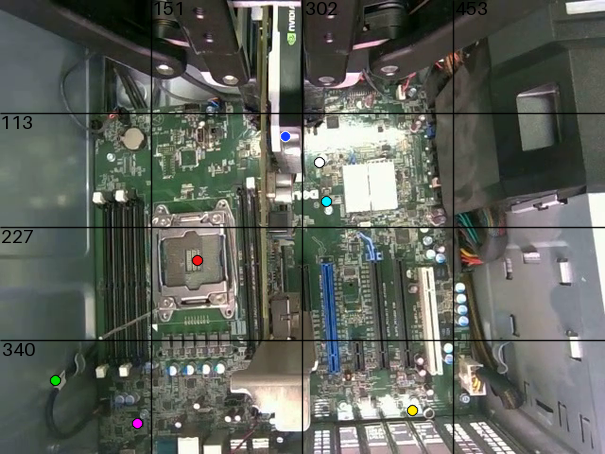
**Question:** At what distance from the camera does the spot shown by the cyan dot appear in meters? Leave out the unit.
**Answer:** 0.326

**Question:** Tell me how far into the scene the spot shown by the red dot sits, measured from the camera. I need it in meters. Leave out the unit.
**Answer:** 0.325

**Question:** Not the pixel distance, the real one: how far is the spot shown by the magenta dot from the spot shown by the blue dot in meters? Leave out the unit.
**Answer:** 0.308

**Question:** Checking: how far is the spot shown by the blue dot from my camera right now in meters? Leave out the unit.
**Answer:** 0.132

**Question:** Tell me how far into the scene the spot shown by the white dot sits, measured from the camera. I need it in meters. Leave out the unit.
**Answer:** 0.329

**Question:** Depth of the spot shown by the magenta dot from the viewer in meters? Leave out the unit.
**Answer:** 0.317

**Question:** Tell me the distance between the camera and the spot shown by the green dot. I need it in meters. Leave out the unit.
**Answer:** 0.277

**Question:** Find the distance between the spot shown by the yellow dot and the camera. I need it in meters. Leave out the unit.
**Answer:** 0.306

